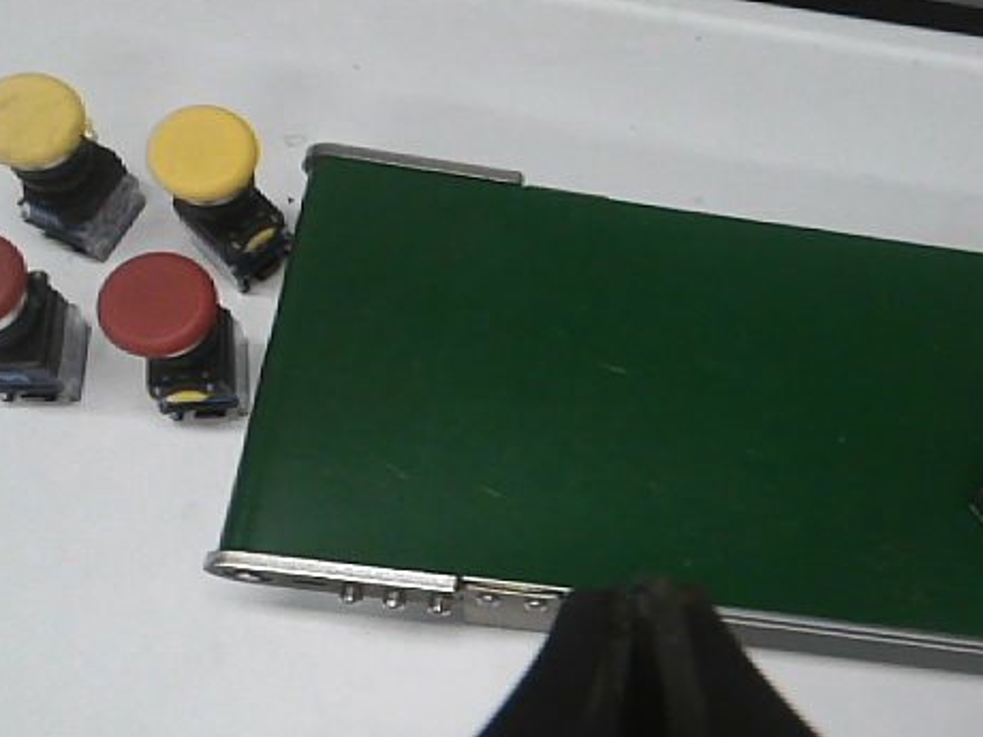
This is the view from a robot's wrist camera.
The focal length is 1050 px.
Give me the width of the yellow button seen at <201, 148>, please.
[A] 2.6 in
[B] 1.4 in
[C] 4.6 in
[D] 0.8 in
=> [B]
